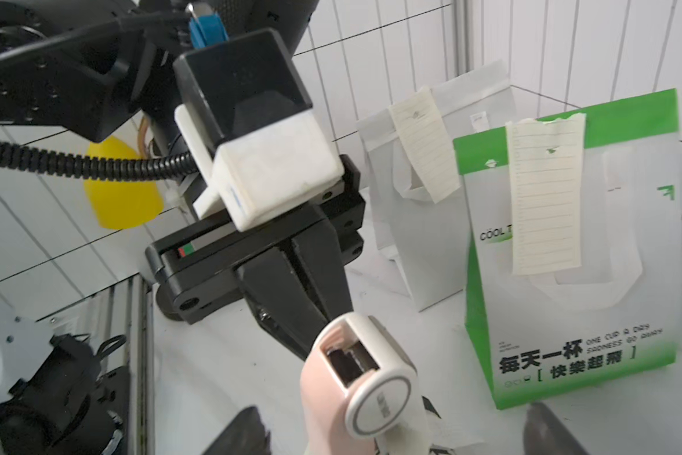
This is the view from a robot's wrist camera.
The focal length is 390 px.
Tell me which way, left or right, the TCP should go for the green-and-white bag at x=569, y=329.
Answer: right
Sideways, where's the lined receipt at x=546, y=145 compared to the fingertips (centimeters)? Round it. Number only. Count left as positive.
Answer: -14
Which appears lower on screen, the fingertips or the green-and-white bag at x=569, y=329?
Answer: The fingertips
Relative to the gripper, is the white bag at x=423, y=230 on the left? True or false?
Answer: False
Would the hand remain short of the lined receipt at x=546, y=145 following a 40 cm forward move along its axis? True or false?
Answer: False
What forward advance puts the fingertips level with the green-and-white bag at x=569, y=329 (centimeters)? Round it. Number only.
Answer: 23
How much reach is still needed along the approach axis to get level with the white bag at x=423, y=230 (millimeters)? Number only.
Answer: 378
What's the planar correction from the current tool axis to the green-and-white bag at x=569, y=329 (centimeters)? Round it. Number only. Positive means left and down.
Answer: -18, 19
